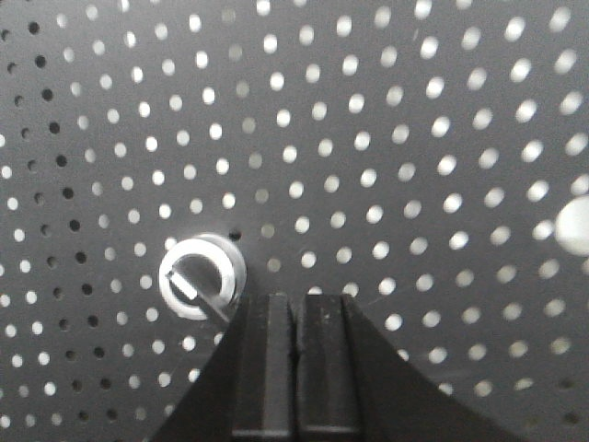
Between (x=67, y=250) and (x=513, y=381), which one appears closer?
(x=513, y=381)

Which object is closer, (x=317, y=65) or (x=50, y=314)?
(x=317, y=65)

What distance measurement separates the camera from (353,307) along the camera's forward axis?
0.344 ft

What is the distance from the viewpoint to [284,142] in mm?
196

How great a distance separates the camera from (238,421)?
68 millimetres

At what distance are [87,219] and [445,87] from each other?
0.170 metres

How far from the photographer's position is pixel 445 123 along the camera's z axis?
0.597ft

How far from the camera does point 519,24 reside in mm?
169

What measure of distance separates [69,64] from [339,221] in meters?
0.142

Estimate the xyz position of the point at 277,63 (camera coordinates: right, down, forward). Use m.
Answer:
(-0.007, -0.061, 0.193)

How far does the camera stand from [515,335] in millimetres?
175

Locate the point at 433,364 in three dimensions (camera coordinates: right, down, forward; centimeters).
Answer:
(5.5, 6.2, 18.2)

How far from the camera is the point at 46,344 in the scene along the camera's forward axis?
224 mm

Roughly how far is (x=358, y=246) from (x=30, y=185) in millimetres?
160

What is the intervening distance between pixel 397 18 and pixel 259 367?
152 mm

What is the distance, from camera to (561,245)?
0.168 metres

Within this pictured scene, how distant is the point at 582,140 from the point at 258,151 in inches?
5.09

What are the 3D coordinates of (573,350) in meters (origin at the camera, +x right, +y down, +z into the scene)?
(0.105, 0.054, 0.172)

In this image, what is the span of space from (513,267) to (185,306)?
12.8 centimetres

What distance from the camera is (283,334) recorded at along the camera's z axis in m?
0.094

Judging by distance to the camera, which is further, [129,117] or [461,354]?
[129,117]
